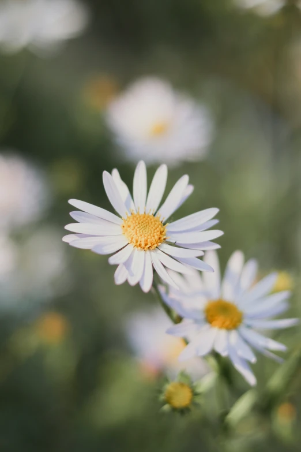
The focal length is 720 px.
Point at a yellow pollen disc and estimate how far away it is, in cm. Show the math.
Position in the image: (144, 231)
Edge pixels: (122, 224), (165, 238)
Apparent span = √((165 − 122)² + (238 − 224)²) = 45 px
Physical span ≈ 1.2 cm
Distance from the camera = focal length × physical span ÷ apparent span = 720 × 1.2 ÷ 45 = 19.2 cm
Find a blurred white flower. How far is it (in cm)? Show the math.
Position in the image: (228, 312)
Edge pixels: (161, 288), (293, 325)
Apparent span = √((293 − 161)² + (325 − 288)²) = 137 px
Physical span ≈ 3.8 cm
Distance from the camera = focal length × physical span ÷ apparent span = 720 × 3.8 ÷ 137 = 20.0 cm
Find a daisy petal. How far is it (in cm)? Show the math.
Position in the image: (95, 228)
Edge pixels: (64, 227), (121, 231)
Apparent span = √((121 − 64)² + (231 − 227)²) = 57 px
Physical span ≈ 1.4 cm
Distance from the camera = focal length × physical span ÷ apparent span = 720 × 1.4 ÷ 57 = 17.7 cm
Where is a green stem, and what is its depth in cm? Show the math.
Position in the image: (164, 303)
Edge pixels: (153, 283), (175, 322)
Apparent span = √((175 − 153)² + (322 − 283)²) = 45 px
Physical span ≈ 1.2 cm
Distance from the camera = focal length × physical span ÷ apparent span = 720 × 1.2 ÷ 45 = 19.2 cm
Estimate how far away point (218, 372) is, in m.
0.20
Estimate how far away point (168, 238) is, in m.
0.19
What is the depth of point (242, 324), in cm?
20.1
